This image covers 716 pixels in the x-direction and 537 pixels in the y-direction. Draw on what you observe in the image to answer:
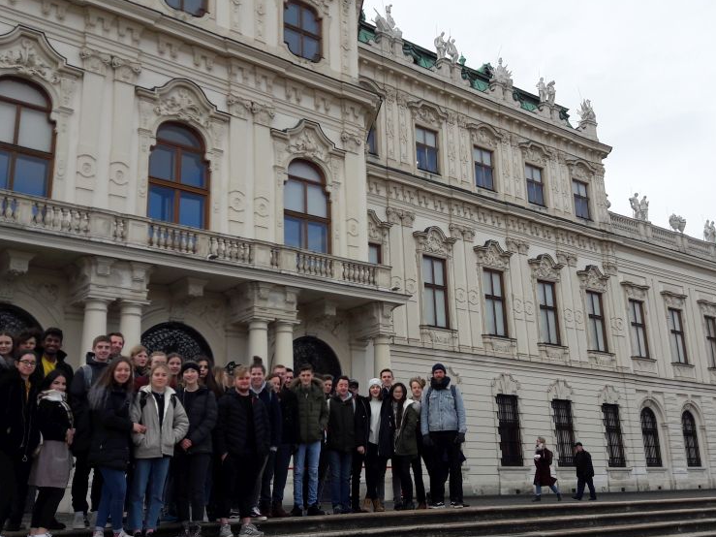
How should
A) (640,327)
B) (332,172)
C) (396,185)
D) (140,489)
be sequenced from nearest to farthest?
(140,489) < (332,172) < (396,185) < (640,327)

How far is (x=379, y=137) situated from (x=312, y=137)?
6.31 metres

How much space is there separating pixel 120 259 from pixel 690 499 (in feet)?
40.4

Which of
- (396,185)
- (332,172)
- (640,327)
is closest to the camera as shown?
(332,172)

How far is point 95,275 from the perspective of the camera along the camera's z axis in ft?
50.8

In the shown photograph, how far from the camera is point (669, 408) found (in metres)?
32.8

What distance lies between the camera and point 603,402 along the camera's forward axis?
98.6 feet

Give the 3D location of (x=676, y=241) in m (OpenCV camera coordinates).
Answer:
(15.09, -1.26, 36.91)

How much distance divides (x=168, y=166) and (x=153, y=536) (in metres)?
11.1

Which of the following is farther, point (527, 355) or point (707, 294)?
point (707, 294)

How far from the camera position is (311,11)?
22.1 meters

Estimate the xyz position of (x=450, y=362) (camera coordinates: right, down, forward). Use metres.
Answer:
(2.99, 3.03, 25.66)

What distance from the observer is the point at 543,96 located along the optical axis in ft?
109

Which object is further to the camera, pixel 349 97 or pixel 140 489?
pixel 349 97

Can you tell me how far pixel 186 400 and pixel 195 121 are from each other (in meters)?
10.8

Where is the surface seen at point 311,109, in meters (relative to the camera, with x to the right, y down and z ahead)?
(-1.23, -4.24, 21.03)

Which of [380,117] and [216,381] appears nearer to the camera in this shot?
[216,381]

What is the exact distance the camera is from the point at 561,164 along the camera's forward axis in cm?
3231

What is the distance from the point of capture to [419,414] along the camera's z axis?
41.3ft

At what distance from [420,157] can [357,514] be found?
61.7 ft

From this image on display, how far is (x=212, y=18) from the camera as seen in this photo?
65.0ft

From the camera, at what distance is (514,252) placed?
1144 inches

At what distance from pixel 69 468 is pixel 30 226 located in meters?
7.59
